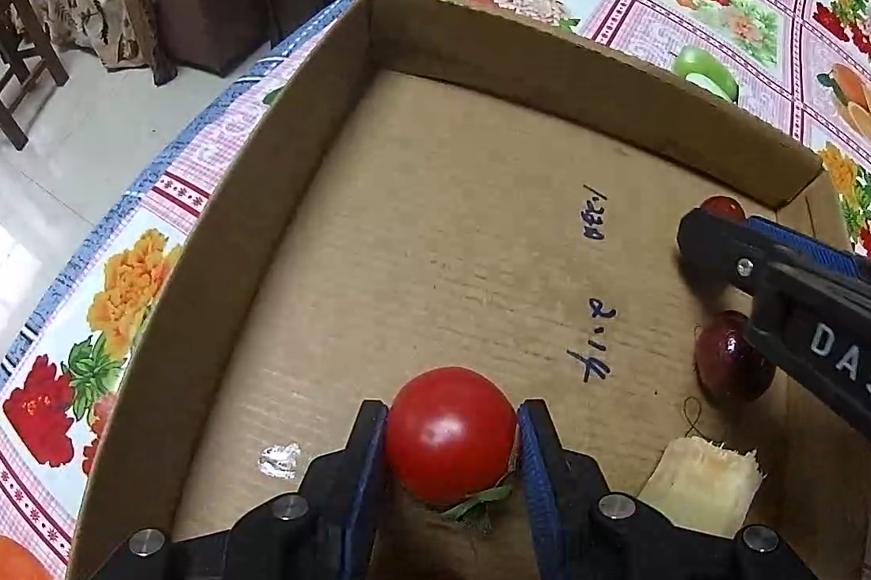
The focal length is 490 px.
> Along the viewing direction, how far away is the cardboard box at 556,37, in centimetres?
It's roughly 15.7 cm from the lens.
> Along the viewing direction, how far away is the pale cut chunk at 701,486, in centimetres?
It's roughly 10.6 cm from the lens.
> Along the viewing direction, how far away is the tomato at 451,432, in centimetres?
It's roughly 10.3 cm from the lens.
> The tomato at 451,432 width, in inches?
I'd say 1.2 in.
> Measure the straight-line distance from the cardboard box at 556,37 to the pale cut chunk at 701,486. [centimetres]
~15.3 cm
